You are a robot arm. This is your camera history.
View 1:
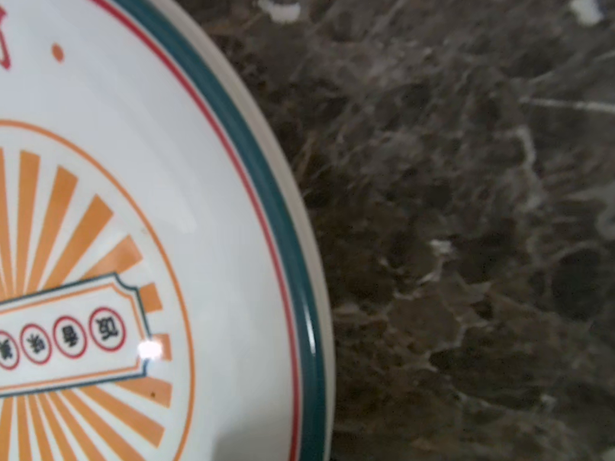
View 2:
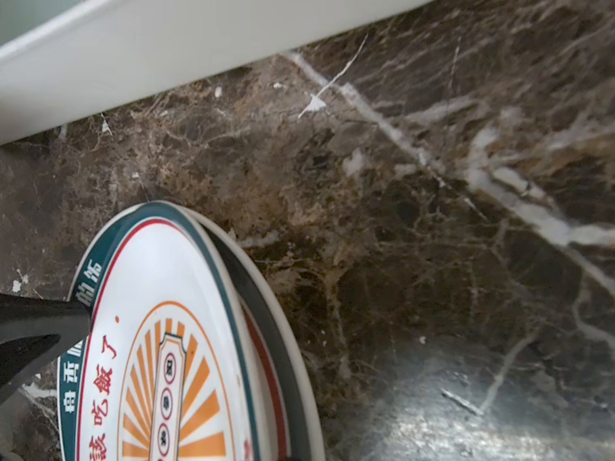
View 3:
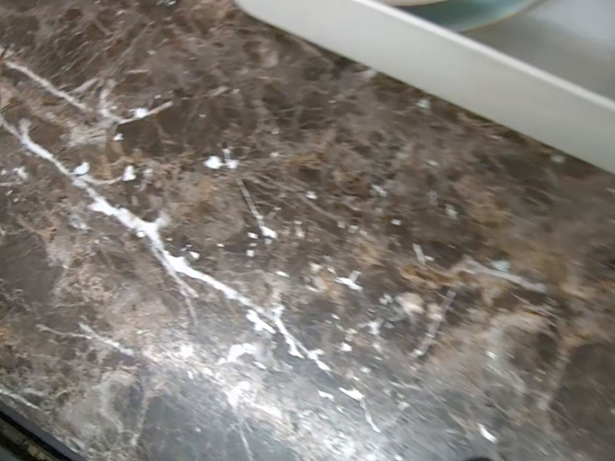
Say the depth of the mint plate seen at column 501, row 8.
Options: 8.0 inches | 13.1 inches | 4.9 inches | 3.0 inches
8.0 inches

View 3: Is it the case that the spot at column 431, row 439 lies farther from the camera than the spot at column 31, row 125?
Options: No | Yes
No

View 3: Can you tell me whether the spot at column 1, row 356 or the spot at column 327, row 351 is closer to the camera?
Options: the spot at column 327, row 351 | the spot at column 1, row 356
the spot at column 327, row 351

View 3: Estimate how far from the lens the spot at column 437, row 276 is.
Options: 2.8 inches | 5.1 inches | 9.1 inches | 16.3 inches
9.1 inches

